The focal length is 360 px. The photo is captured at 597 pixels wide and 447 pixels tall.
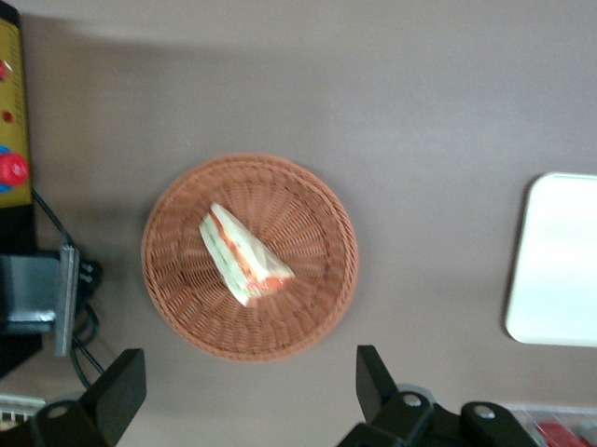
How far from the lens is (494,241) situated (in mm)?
552

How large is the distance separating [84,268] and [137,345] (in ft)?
0.484

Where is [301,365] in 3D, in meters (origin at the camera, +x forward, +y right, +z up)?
(0.580, 0.001, -0.220)

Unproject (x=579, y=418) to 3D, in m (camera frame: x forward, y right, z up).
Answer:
(0.603, 0.464, -0.317)

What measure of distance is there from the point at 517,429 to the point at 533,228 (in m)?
0.544

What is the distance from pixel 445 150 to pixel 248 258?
12.78 inches

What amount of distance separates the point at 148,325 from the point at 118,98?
0.341 meters

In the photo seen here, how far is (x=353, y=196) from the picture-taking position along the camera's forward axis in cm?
53.6

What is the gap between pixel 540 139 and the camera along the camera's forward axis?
1.730ft

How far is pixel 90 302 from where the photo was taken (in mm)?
554

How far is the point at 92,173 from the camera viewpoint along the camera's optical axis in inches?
20.55

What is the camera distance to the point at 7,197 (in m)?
0.465

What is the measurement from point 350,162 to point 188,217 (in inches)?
9.69

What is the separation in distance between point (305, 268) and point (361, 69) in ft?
0.974

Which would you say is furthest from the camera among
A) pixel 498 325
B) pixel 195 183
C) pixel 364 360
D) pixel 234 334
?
pixel 498 325

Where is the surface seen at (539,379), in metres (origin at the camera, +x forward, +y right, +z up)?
(0.592, 0.393, -0.249)

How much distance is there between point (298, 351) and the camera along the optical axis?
525mm

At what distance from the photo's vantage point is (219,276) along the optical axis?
54.3 cm

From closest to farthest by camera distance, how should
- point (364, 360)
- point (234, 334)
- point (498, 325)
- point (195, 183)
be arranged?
point (364, 360) < point (195, 183) < point (234, 334) < point (498, 325)

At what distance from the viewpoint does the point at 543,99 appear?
0.518 meters

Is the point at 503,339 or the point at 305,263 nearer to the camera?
the point at 305,263

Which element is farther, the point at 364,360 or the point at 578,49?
the point at 578,49
